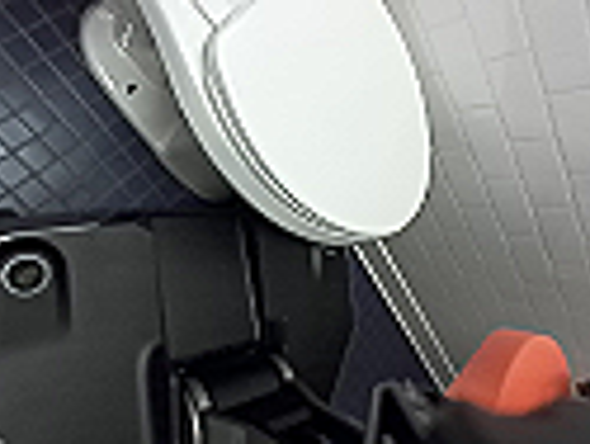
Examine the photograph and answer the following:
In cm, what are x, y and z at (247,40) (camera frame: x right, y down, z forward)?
(-5.9, -23.1, 54.7)

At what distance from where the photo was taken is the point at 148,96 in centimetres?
93.4

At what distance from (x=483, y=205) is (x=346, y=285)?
13.61 inches

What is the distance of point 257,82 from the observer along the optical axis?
1.822 ft

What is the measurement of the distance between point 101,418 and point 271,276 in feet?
1.21

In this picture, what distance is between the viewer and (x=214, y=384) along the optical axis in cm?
67.0

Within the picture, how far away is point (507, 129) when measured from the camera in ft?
2.41

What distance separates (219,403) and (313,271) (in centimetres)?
35.1

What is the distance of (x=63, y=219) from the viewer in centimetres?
64.0

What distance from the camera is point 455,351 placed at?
1414 mm

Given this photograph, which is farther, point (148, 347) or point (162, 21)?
point (148, 347)

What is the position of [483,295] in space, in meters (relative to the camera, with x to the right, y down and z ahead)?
(0.504, 0.196, 1.100)

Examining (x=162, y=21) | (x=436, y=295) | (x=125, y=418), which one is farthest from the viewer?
(x=436, y=295)

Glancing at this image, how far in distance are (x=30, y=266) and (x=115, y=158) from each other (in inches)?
15.64

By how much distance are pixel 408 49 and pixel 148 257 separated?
1.897 feet

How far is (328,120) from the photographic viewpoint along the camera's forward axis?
2.058ft

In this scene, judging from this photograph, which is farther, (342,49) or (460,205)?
(460,205)

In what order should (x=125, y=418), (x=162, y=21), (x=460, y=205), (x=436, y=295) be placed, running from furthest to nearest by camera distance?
(x=436, y=295), (x=460, y=205), (x=125, y=418), (x=162, y=21)

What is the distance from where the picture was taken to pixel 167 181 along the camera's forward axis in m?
1.00

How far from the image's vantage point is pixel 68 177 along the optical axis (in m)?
0.89

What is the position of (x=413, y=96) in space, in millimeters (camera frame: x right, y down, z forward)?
(209, -221, 743)

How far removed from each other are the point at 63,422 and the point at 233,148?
0.46 metres

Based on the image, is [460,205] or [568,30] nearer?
[568,30]
